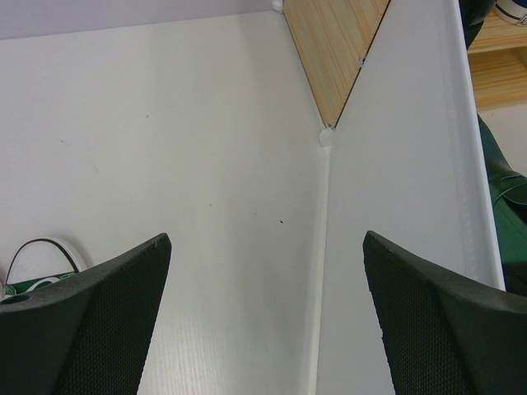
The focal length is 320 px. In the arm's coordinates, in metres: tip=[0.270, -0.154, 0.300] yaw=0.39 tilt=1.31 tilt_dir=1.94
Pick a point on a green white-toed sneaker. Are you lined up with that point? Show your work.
Green white-toed sneaker: at (44, 261)
Where the gripper would land if lowered vertically: (250, 308)
Gap right in the image ≈ -0.243 m
Gap up in the image ≈ 0.047 m
Image right, in the arm's axes = (cos(yaw), sin(yaw)) = (cos(0.39), sin(0.39)) = (0.925, 0.380)
Image up, in the arm's axes = (-sin(yaw), cos(yaw)) = (-0.380, 0.925)
Move = gap right · image right + gap up · image up = -0.243 · (0.925, 0.380) + 0.047 · (-0.380, 0.925) = (-0.243, -0.049) m
New position = tip + move = (0.270, -0.154) + (-0.243, -0.049) = (0.027, -0.203) m
Distance to move = √((-0.243)² + (-0.049)²) = 0.248 m
Lined up (within 0.02 m)? 0.248 ≥ 0.02, so no
